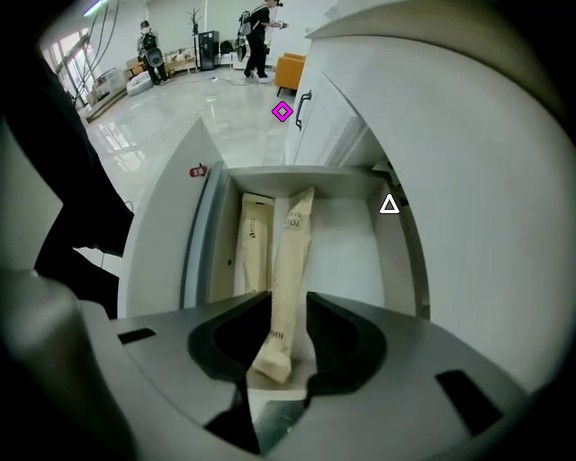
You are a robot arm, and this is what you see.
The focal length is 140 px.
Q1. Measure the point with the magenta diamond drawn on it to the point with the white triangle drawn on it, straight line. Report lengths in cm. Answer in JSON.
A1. {"answer_cm": 164}

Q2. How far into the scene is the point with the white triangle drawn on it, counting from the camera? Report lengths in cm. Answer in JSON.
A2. {"answer_cm": 16}

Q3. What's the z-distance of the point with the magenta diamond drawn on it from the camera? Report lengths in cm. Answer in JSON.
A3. {"answer_cm": 121}

